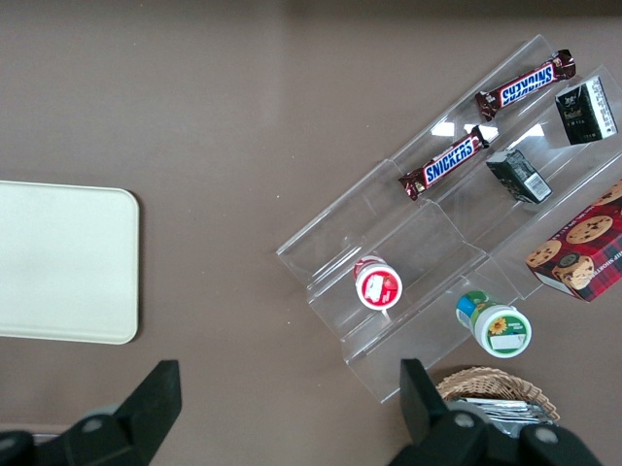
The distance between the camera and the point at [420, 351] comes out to 53.4 centimeters.
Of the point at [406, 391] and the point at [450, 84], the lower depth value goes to the point at [406, 391].
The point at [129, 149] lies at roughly 60.7 centimeters from the camera.
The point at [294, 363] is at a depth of 63.7 centimeters.
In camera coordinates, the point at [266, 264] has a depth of 61.9 centimeters.
